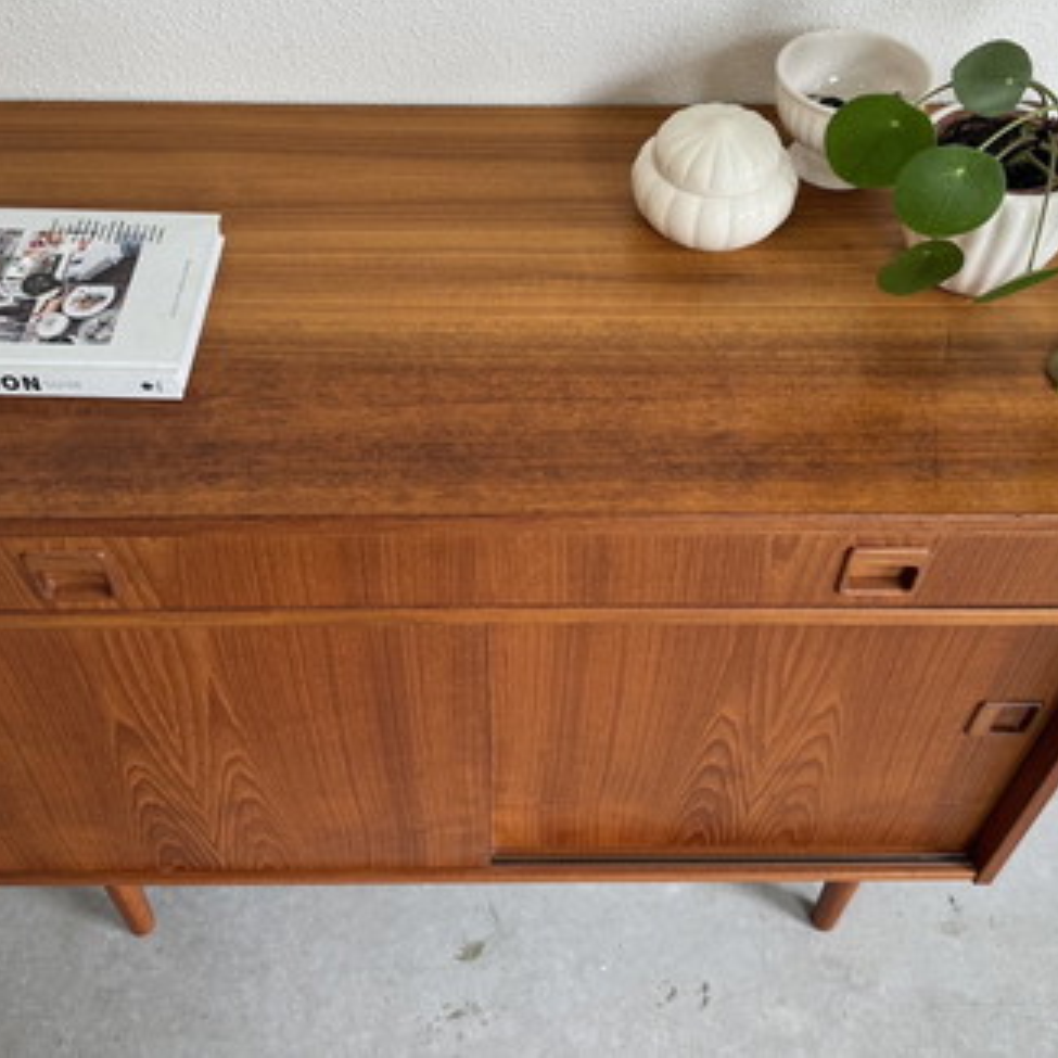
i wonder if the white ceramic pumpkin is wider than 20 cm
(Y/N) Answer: N
